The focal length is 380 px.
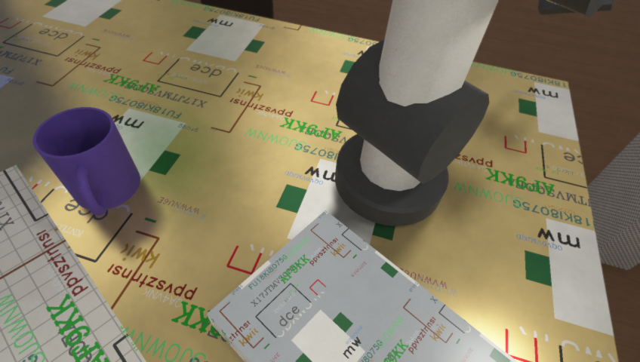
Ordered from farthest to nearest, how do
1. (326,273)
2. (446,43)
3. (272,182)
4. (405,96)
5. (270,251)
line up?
(272,182) → (270,251) → (326,273) → (405,96) → (446,43)

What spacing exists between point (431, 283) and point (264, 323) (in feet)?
0.606

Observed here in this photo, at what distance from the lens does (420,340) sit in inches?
13.61

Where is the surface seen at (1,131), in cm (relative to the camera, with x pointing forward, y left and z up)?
(52.0, 43.4, 6.8)

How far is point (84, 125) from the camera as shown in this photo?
44.1 centimetres

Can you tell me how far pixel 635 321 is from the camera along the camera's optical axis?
1.313 meters

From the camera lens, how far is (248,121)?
55.8cm

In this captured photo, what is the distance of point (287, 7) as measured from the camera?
2.557 m

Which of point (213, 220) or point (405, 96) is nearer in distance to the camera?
point (405, 96)

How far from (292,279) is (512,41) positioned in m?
2.596

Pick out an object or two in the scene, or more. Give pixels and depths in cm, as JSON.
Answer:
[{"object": "mug", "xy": [96, 163], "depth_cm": 39.9}]

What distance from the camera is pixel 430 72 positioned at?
1.053 feet

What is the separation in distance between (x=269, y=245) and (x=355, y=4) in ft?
8.433

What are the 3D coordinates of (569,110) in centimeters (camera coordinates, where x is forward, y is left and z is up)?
(61.3, -40.1, 11.4)

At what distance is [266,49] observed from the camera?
0.677 m

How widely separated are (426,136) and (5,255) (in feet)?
1.486

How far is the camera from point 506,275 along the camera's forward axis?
424mm

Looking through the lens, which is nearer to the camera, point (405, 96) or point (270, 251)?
point (405, 96)
